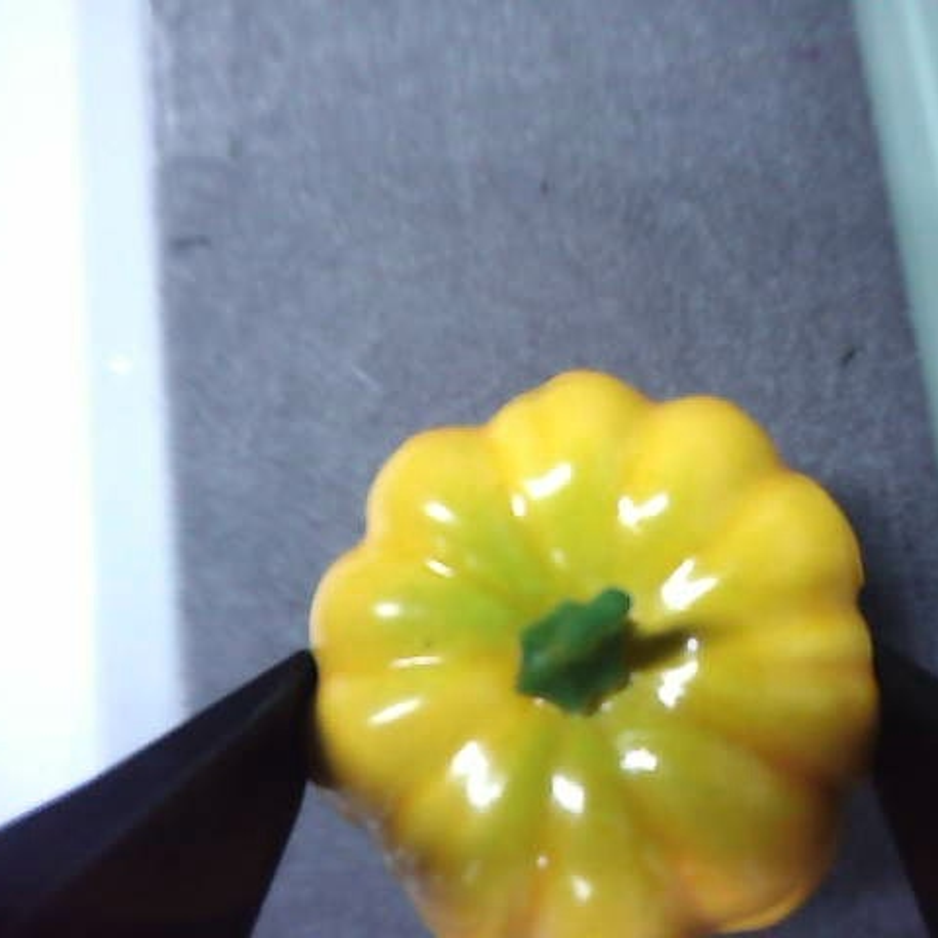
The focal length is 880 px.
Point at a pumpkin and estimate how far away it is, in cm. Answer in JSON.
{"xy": [729, 567], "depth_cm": 11.1}
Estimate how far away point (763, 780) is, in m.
0.10
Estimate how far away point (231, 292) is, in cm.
19.2
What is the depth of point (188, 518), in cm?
18.3
